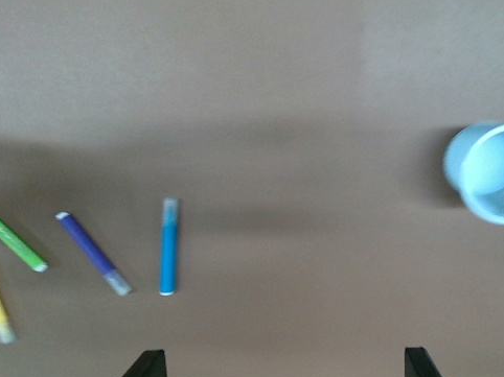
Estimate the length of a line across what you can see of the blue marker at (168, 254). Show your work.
True span ≈ 12.9 cm
Edge pixels: (167, 295), (170, 199)
Span in the image = sqrt((170 - 167)^2 + (295 - 199)^2) = 96 px
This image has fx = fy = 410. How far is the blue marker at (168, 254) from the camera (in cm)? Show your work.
Depth = focal length * true span / span in the image = 410 * 12.9 / 96 = 55.1 cm
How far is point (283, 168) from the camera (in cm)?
47.2
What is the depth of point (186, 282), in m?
0.53
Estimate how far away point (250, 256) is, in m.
0.51
